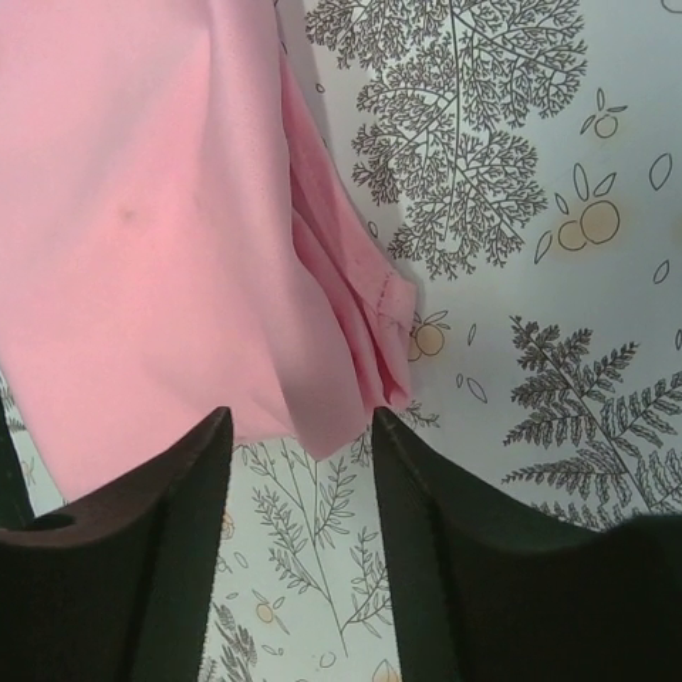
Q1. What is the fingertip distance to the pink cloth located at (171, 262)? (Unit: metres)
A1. 0.08 metres

